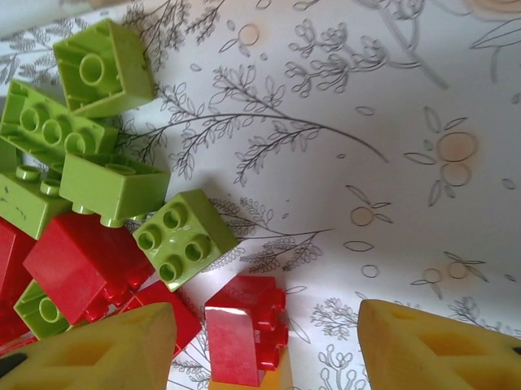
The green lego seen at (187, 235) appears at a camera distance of 13 cm.
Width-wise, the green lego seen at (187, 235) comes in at 4 cm.
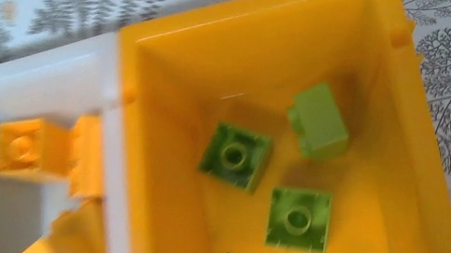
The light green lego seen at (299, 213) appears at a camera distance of 19 cm.
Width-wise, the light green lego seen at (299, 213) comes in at 3 cm.
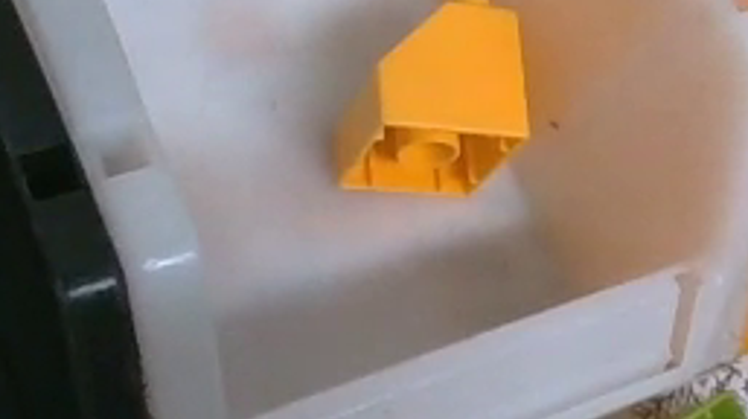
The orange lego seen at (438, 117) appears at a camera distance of 22 cm.
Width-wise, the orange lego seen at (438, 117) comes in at 5 cm.
